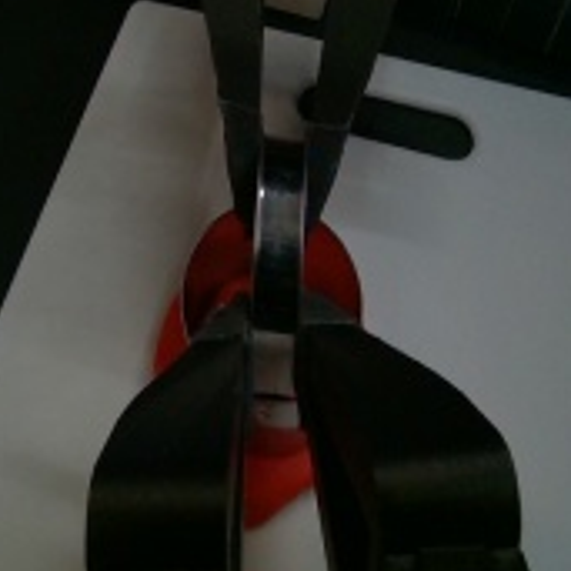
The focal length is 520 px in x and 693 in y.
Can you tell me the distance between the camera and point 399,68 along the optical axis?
0.273m

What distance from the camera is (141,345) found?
20.2cm

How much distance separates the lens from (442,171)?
9.81 inches

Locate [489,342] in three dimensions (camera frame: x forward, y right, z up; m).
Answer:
(0.216, 0.081, -0.017)

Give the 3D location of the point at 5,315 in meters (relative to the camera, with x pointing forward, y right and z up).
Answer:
(0.202, -0.113, -0.009)

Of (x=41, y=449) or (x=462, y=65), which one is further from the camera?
(x=462, y=65)

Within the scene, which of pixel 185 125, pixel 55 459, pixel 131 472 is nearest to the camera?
pixel 131 472

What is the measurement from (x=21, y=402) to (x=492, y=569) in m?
0.172

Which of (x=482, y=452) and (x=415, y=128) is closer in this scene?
(x=482, y=452)

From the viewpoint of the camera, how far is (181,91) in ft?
0.833

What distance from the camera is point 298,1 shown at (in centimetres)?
27.9

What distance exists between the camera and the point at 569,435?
8.01 inches

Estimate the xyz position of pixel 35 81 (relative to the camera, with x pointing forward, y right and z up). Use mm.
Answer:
(251, -127, 77)

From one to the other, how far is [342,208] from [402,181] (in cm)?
3.2

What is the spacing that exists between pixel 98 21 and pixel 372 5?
0.580 ft

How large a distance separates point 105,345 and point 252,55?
0.337 feet

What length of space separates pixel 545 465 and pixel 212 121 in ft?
0.577

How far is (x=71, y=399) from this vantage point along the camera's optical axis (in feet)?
0.628

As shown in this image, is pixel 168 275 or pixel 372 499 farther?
pixel 168 275

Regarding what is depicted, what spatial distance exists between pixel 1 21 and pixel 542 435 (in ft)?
0.973

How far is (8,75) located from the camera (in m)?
0.251

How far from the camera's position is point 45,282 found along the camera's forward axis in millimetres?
209

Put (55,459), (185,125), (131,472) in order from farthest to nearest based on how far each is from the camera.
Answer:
(185,125), (55,459), (131,472)
